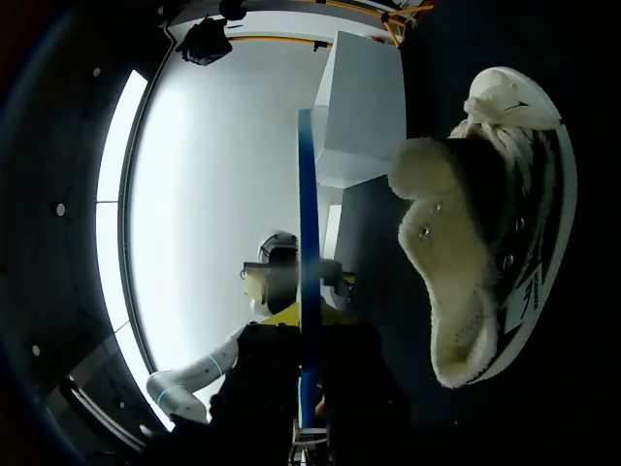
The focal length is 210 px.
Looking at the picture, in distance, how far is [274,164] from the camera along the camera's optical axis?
1.455 metres

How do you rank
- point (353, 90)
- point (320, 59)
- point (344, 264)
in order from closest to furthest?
point (353, 90) < point (344, 264) < point (320, 59)

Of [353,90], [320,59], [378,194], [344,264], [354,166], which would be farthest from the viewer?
[320,59]

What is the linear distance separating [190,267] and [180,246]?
0.643 ft

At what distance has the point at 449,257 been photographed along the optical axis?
11.2 cm

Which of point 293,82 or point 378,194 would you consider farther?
point 293,82

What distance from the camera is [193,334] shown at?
1499 mm

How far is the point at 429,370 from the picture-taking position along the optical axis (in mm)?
171

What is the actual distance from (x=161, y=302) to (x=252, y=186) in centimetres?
137.8

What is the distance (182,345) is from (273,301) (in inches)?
77.16

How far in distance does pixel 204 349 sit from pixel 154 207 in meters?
1.382

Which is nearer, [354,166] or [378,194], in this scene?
[354,166]

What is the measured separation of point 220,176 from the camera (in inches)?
56.06

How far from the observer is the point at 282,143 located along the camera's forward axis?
1435mm

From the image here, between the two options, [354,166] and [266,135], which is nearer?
[354,166]

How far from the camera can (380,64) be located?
0.278 m

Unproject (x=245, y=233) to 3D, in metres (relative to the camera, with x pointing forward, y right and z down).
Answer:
(1.495, -0.507, 0.015)

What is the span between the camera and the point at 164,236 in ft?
4.671

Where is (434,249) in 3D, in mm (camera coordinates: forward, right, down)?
(116, 80, 11)

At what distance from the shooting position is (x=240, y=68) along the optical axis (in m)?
1.275

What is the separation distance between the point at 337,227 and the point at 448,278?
1.155 metres

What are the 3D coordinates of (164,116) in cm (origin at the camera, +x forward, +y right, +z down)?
(129.0, -136.1, -106.6)

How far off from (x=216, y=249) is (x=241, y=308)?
20.70 inches
